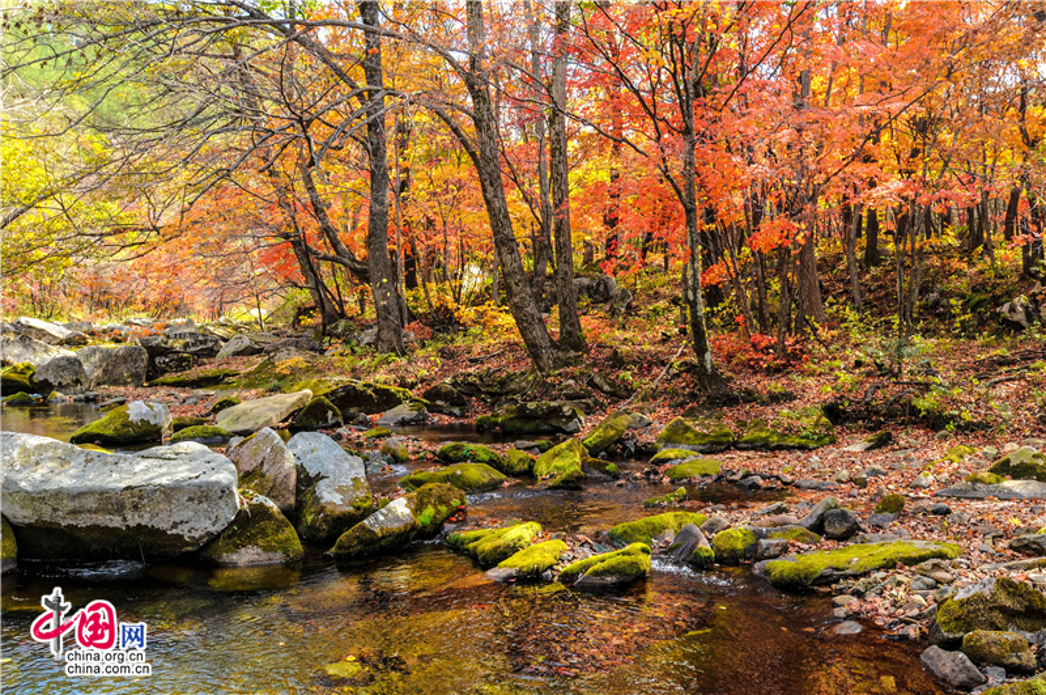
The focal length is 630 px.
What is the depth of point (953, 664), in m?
3.596
